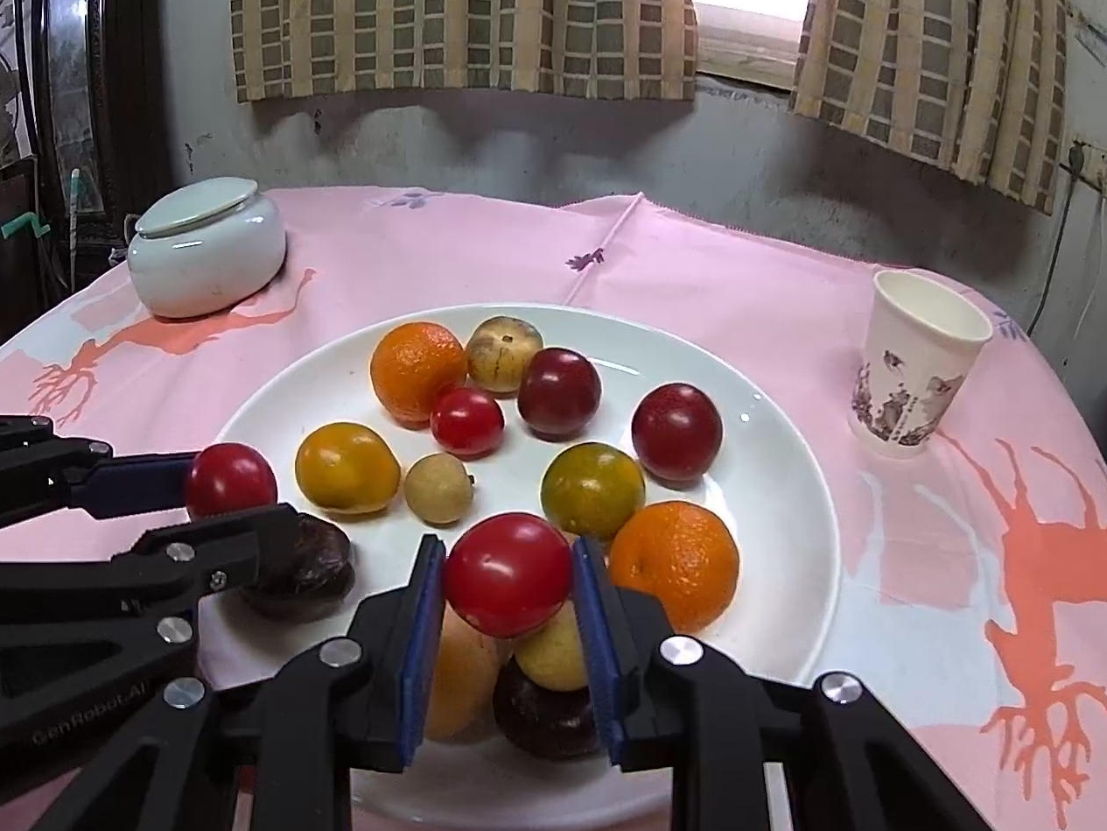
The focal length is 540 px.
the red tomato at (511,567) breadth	3 cm
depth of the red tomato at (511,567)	11 cm
